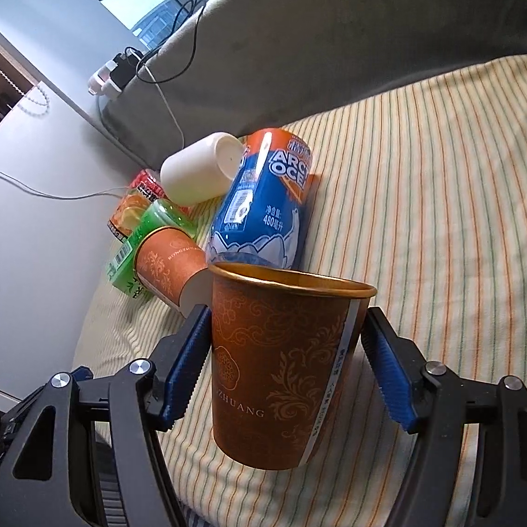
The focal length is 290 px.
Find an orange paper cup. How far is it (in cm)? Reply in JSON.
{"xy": [282, 372], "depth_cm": 8.6}
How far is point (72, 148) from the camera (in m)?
0.488
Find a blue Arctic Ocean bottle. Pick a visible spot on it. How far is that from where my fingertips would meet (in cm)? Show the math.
Where the fingertips would meet: pixel (286, 317), depth ≈ 12.9 cm
Blue Arctic Ocean bottle: pixel (264, 205), depth ≈ 19.6 cm
Forward = object depth - fingertip depth = 19.6 - 12.9 = 6.7 cm
Right of the fingertips ≈ -1.4 cm
Down from the fingertips ≈ -5.9 cm
Distance = sqrt(forward^2 + right^2 + down^2) = sqrt(6.7^2 + (-1.4)^2 + (-5.9)^2) = 9.0 cm
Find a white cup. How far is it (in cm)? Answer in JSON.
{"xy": [201, 167], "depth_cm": 29.9}
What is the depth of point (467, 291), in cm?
13.3
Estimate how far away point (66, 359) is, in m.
0.422
